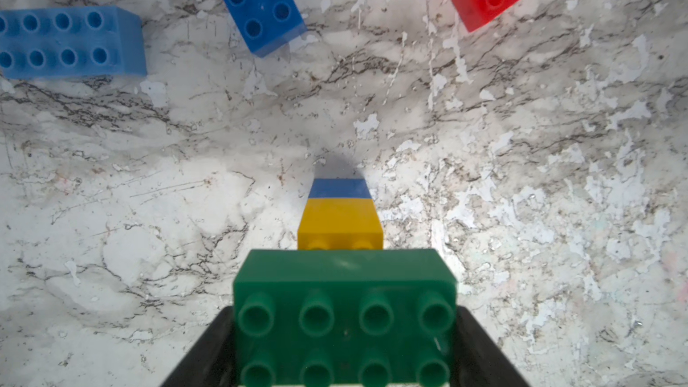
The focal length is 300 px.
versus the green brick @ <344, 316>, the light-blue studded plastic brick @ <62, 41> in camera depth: farther
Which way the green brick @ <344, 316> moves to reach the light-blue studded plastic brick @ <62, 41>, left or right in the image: left.
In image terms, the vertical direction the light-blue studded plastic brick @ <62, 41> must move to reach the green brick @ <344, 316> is down.
